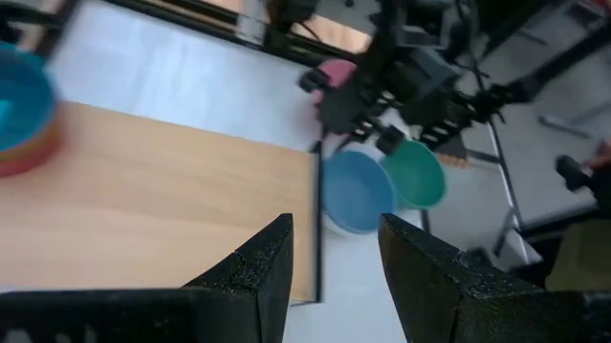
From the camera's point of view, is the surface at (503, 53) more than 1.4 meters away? yes
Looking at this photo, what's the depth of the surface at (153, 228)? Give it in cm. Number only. 34
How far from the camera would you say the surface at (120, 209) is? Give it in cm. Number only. 34
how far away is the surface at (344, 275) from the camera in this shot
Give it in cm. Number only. 57
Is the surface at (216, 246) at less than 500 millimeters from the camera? yes
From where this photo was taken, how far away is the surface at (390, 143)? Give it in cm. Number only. 46
